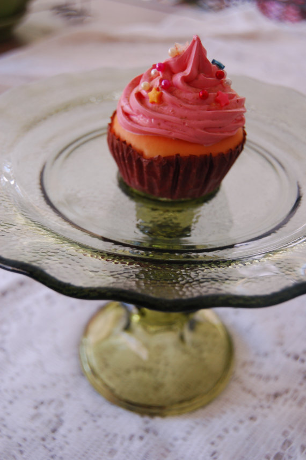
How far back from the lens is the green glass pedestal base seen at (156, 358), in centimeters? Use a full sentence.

The green glass pedestal base seen at (156, 358) lies at roughly 38 centimeters from the camera.

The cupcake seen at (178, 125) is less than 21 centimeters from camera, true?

no

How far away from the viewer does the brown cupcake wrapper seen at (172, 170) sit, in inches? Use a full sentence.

Looking through the camera, the brown cupcake wrapper seen at (172, 170) is about 13 inches away.

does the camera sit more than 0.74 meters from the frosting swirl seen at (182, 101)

no

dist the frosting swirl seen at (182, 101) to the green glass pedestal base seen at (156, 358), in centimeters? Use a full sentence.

The distance separating the frosting swirl seen at (182, 101) and the green glass pedestal base seen at (156, 358) is roughly 15 centimeters.

